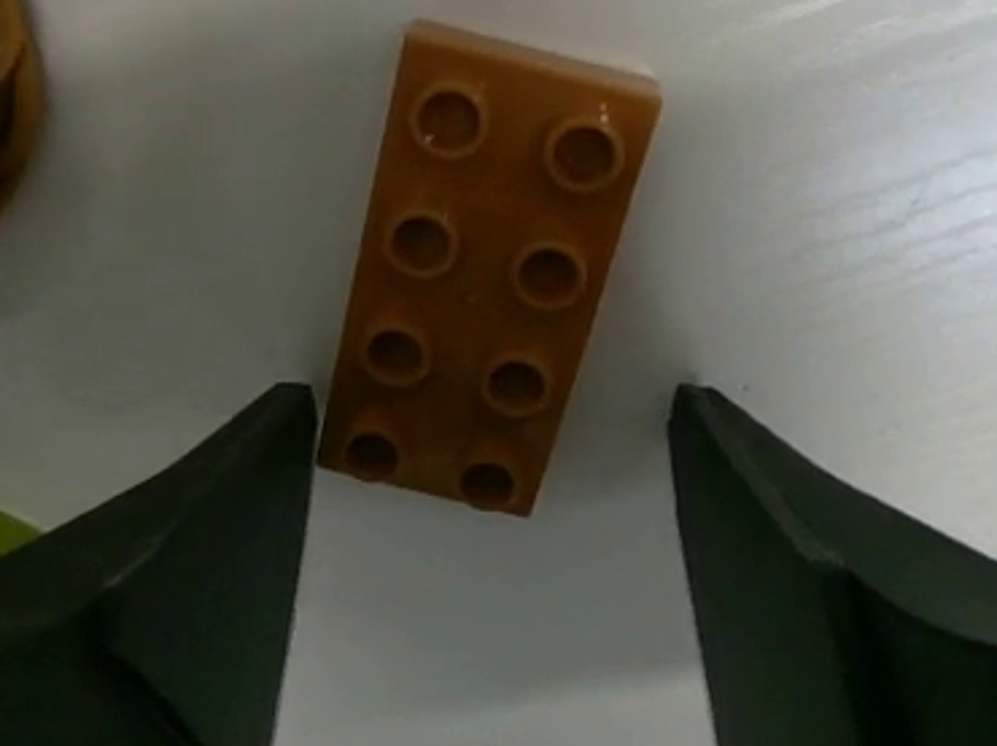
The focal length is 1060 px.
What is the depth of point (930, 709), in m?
0.063
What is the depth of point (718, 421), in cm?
12.8
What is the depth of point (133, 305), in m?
0.150
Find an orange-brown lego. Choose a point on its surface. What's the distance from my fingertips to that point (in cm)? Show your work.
Where the fingertips would meet: pixel (489, 409), depth: about 14.9 cm
Orange-brown lego: pixel (510, 160), depth: about 12.7 cm
Ahead = object depth - fingertip depth = 12.7 - 14.9 = -2.2 cm
Right of the fingertips: about 0.3 cm
Down from the fingertips: about -3.3 cm
Total distance = sqrt(ahead^2 + right^2 + down^2) = sqrt((-2.2)^2 + 0.3^2 + (-3.3)^2) = 4.0 cm
